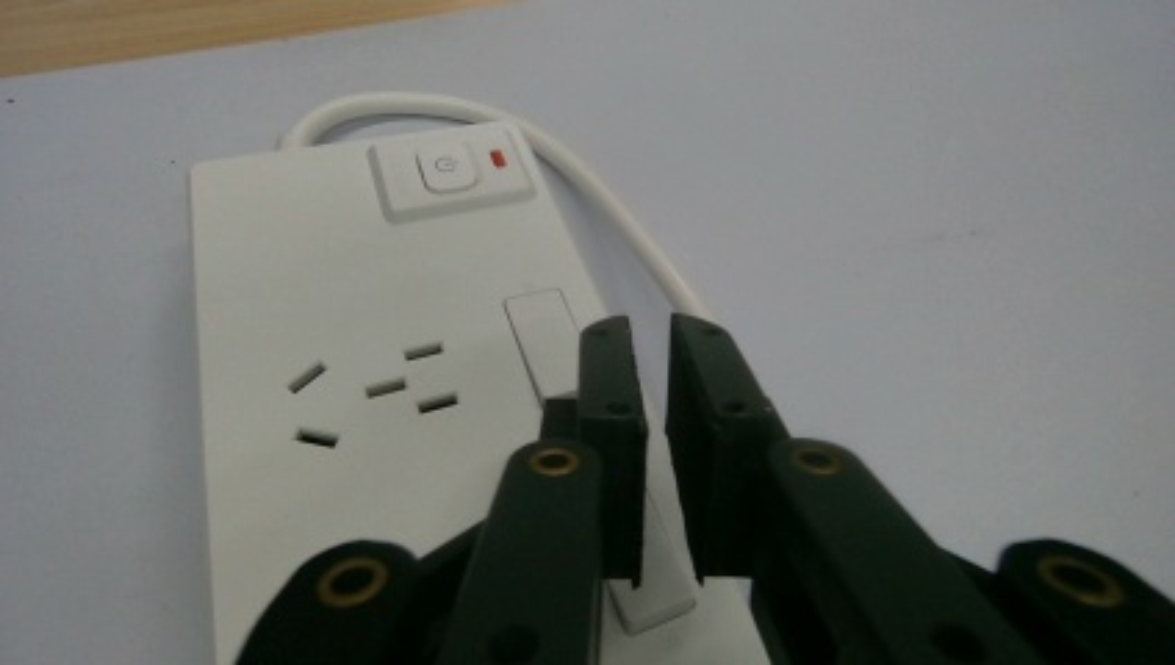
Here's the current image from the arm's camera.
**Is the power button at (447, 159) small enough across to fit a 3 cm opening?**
Yes

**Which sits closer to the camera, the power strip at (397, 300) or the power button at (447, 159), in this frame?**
power strip

